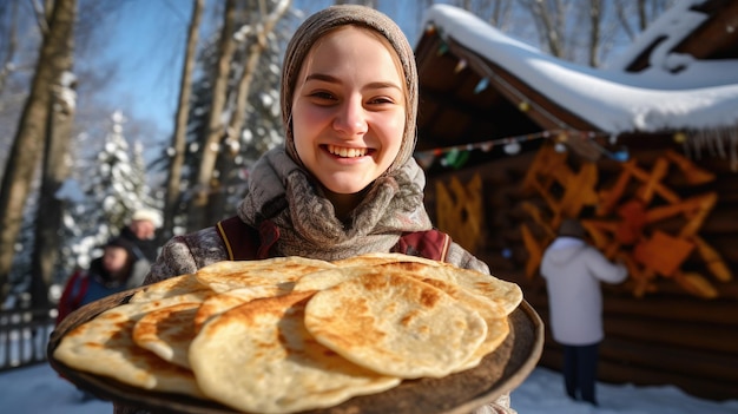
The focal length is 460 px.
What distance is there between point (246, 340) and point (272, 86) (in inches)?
680

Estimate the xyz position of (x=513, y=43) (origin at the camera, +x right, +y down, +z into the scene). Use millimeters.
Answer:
(1951, -2214, 6234)

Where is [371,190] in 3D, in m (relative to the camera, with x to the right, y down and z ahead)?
(0.01, -0.05, 1.49)

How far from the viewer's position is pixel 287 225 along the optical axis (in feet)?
4.97

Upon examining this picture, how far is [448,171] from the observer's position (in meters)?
9.09

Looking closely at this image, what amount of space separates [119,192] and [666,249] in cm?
1691

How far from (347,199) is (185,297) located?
0.59m

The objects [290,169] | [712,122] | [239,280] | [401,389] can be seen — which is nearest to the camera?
[401,389]

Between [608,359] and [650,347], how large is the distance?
0.59m

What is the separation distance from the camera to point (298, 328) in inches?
40.6

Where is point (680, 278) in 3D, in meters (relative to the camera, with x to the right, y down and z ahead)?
(3.33, 0.77, 4.92)

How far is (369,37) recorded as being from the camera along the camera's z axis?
1.40 metres

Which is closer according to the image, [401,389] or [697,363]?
[401,389]

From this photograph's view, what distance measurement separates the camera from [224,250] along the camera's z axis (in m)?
1.51

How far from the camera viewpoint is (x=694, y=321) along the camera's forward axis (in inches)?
201

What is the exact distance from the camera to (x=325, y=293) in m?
1.09

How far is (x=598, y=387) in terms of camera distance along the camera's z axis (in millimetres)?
5758

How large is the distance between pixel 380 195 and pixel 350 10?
59 cm

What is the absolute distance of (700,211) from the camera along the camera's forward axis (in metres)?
4.75

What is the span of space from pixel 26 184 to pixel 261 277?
9226 millimetres

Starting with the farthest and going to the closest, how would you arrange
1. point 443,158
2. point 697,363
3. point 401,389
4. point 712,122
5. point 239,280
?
point 443,158
point 697,363
point 712,122
point 239,280
point 401,389

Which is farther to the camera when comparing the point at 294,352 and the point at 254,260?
the point at 254,260

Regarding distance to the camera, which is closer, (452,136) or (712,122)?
(712,122)
